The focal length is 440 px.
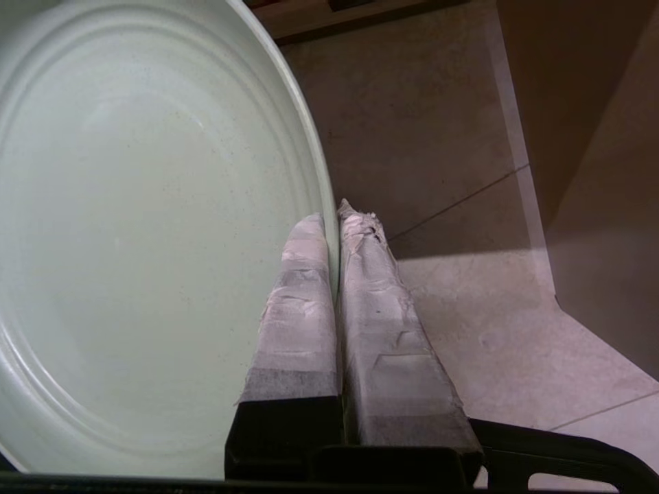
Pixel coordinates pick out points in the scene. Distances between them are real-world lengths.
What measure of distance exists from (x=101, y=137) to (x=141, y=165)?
22 millimetres

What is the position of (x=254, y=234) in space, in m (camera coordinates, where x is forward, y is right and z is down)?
(0.163, -0.028, -0.004)

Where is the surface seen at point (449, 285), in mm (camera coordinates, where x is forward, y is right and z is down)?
(650, 173, 56)

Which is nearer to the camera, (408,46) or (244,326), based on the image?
(244,326)

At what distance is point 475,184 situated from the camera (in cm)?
63.2

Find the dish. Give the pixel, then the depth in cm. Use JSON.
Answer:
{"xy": [116, 233], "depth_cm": 18.1}

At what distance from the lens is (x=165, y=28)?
156 millimetres

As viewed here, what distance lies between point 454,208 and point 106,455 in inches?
21.81

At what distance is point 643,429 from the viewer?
0.605 m

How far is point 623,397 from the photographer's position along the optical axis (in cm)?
60.8

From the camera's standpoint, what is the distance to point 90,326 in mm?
191

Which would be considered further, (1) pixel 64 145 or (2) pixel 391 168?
(2) pixel 391 168

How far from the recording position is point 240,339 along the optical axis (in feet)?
0.556

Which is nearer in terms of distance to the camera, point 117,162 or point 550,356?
point 117,162

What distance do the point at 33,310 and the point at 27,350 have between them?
0.064 feet

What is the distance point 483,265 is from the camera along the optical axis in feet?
2.091

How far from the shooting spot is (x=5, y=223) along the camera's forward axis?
7.56 inches

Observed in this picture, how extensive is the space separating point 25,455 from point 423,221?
0.563 m
